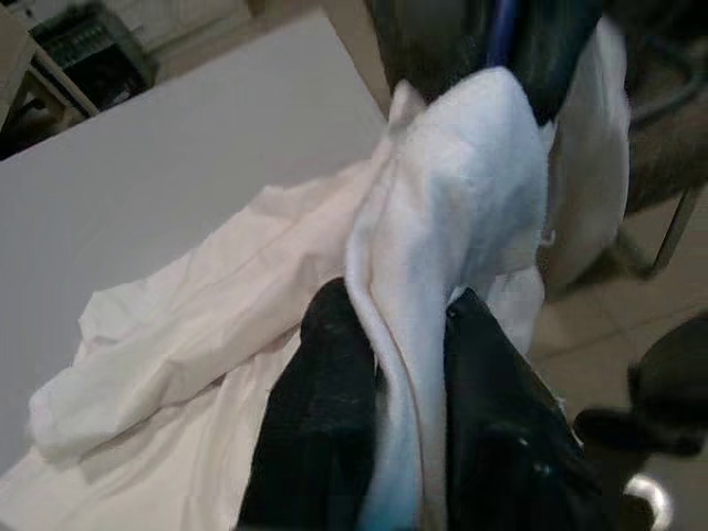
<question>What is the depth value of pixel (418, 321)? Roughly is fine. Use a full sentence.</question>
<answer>From the viewpoint of this photo, pixel (418, 321) is 6 centimeters away.</answer>
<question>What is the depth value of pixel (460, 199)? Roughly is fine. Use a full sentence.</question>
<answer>From the viewpoint of this photo, pixel (460, 199) is 7 centimeters away.</answer>
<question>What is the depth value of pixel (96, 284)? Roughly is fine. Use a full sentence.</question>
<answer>From the viewpoint of this photo, pixel (96, 284) is 39 centimeters away.</answer>
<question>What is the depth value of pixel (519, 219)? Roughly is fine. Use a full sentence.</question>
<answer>From the viewpoint of this photo, pixel (519, 219) is 8 centimeters away.</answer>
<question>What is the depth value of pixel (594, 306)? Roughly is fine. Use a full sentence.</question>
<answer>From the viewpoint of this photo, pixel (594, 306) is 97 centimeters away.</answer>
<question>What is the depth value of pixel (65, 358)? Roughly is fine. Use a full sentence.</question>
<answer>From the viewpoint of this photo, pixel (65, 358) is 35 centimeters away.</answer>
